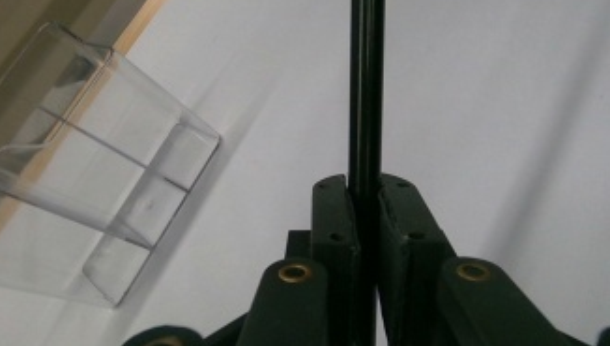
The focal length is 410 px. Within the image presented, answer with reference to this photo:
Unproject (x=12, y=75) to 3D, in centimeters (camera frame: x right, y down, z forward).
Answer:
(-15.8, -5.2, 22.4)

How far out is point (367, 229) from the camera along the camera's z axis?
88mm

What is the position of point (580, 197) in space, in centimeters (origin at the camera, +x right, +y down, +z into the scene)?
(10.5, 0.9, 14.9)

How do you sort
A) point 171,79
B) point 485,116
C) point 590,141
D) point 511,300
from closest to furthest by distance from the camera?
point 511,300 → point 590,141 → point 485,116 → point 171,79

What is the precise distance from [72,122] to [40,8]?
1.305 m

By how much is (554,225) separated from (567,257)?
1.3 cm

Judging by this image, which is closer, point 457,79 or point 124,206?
point 457,79

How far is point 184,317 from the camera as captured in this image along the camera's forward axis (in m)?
0.219

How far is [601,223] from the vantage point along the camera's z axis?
0.465 feet

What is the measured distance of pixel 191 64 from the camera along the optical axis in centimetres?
33.5

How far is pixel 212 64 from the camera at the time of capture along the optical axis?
0.319 m

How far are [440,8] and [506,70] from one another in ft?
0.202

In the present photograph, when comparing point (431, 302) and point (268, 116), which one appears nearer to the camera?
point (431, 302)

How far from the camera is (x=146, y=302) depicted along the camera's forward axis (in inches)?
9.42

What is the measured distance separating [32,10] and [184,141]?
1.284 m

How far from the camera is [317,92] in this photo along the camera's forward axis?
24.7 centimetres

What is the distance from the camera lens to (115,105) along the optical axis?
21.3 centimetres

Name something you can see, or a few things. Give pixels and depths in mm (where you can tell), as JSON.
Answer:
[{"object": "clear organizer", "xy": [62, 161]}, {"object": "brush handle", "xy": [365, 101], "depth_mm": 79}]
